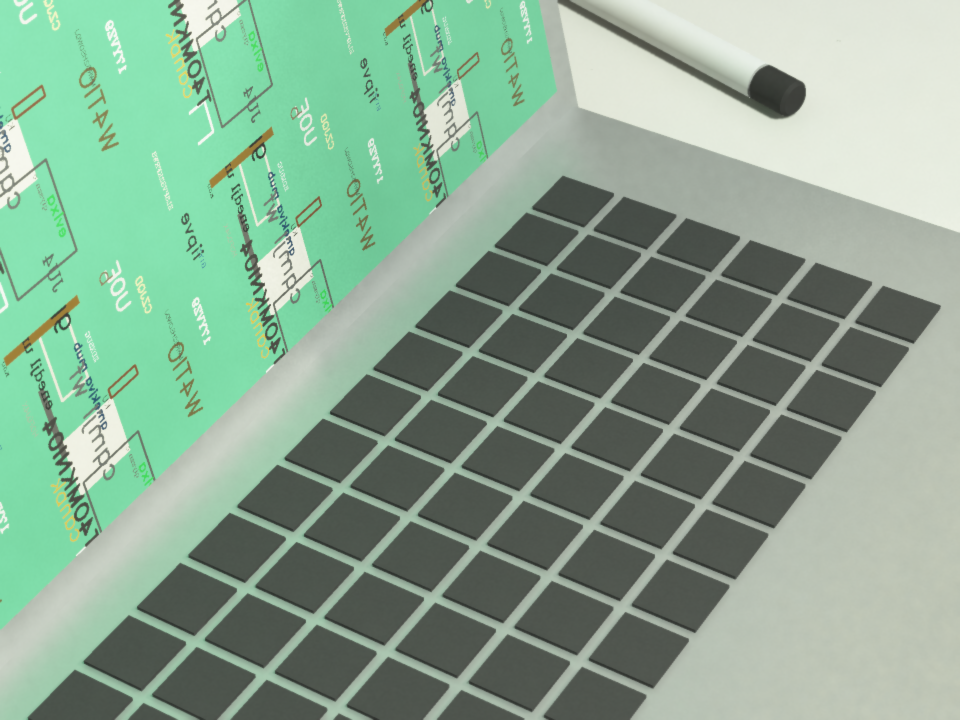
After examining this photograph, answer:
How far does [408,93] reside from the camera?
2.105 feet

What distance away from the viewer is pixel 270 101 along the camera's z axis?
23.45 inches

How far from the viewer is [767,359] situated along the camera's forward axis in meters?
0.62

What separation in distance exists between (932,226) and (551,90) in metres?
0.11

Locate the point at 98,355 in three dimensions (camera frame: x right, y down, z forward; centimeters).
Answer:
(-8.5, -0.1, 56.1)

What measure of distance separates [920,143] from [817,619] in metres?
0.20

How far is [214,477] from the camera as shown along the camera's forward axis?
59.7 centimetres

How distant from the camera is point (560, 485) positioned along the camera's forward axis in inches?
23.24

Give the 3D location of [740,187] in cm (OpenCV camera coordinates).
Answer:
(7.0, -4.6, 67.8)

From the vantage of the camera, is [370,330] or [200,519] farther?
[370,330]

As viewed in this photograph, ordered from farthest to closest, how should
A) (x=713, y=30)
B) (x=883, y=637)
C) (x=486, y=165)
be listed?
(x=713, y=30) > (x=486, y=165) > (x=883, y=637)

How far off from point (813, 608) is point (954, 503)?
48 millimetres

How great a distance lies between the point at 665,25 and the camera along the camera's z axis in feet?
2.44

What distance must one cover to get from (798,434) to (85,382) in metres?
0.17

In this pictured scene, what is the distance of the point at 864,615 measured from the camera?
557 mm

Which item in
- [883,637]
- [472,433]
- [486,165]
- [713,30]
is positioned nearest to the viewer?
[883,637]

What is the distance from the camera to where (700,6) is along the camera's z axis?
30.26 inches

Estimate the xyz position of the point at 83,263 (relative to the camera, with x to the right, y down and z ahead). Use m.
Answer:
(-0.087, -0.021, 0.551)

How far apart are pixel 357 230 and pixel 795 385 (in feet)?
0.38

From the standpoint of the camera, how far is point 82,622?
1.846 ft

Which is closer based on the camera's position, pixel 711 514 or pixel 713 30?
pixel 711 514

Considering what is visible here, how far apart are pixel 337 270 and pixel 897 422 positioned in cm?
14.3
